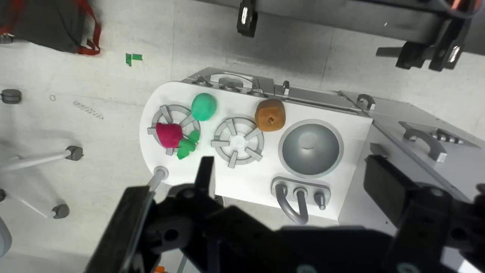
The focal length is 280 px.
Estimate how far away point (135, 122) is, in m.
1.31
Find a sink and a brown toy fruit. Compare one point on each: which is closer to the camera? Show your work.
Sink: pixel (311, 160), depth ~ 73.5 cm
Brown toy fruit: pixel (269, 116), depth ~ 64.6 cm
Depths: 64.6 < 73.5
Closer: brown toy fruit
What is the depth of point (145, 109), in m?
0.74
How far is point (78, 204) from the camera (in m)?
1.56
